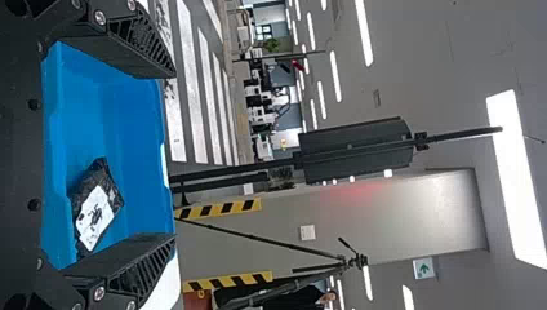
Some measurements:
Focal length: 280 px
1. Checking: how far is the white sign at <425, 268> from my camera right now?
338.3 cm.
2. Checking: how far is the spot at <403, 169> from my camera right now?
390.4 cm.
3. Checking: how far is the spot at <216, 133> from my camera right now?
468.3 cm.
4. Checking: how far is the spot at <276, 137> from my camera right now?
870.1 cm.
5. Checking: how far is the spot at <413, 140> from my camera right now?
172.8 cm.
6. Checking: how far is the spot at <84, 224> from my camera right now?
32.6 cm.
